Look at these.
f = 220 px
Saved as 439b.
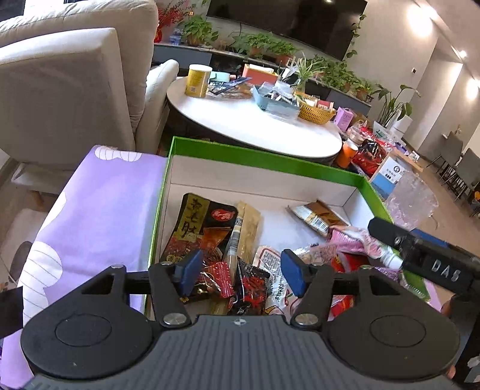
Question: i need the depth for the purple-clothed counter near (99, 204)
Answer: It's roughly 0.219 metres from the lens.

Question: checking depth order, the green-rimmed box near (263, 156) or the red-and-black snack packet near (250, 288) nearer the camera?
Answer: Pretty sure it's the red-and-black snack packet.

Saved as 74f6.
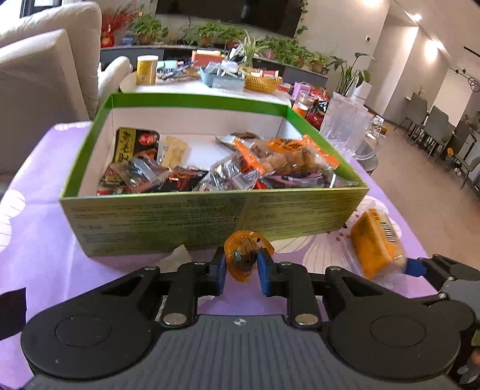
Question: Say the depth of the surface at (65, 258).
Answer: About 0.147 metres.

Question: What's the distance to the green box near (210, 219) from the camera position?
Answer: It's roughly 0.167 metres from the lens.

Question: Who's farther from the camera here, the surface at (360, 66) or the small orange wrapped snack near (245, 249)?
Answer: The surface at (360, 66) is deeper.

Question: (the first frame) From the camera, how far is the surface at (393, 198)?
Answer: Roughly 0.310 metres.

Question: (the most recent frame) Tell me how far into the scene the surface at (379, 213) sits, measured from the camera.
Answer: About 0.221 metres from the camera.

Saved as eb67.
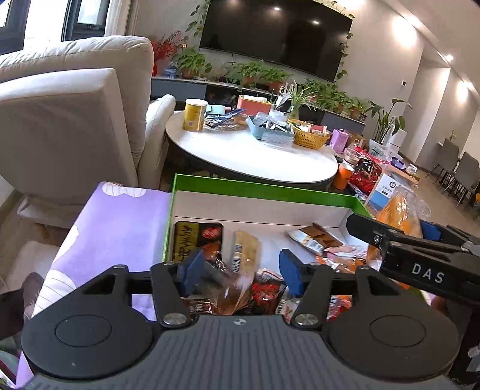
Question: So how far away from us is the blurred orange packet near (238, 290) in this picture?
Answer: It's 0.204 metres away.

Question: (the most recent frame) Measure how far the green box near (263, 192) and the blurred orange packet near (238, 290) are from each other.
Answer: Around 0.137 metres, point to point.

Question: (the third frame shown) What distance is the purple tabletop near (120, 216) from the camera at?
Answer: Estimated at 0.271 metres.

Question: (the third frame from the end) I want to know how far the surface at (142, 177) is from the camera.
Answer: 0.268 metres.

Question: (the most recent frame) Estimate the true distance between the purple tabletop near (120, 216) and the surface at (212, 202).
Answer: They're about 0.127 metres apart.

